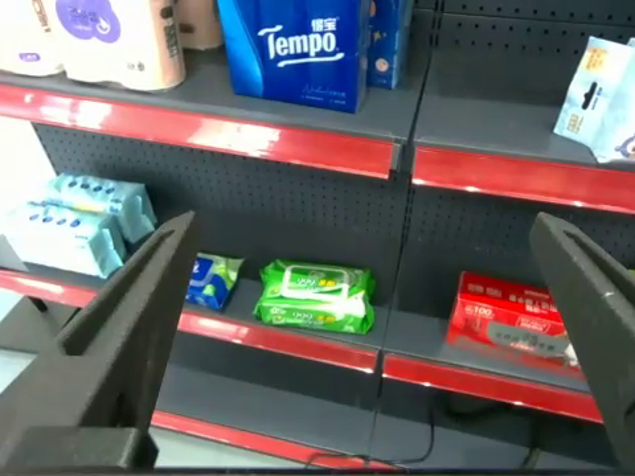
Query: Find the distance between point column 336, row 131 and the camera.
Result: 47.2 cm
Query: Which sits further from the lens, point column 457, row 91 or point column 211, row 169?
Result: point column 211, row 169
Query: More than 150 cm between the camera and point column 547, row 60? Yes or no?
Result: no
Query: What's the z-distance of point column 86, row 278 from the camera?
Result: 85.7 cm
Query: Measure point column 211, row 169 to point column 287, row 143, straight line.
Result: 47.7 cm
Query: Would point column 360, row 382 be farther from the viewpoint than point column 287, row 143? Yes or no?
Result: yes
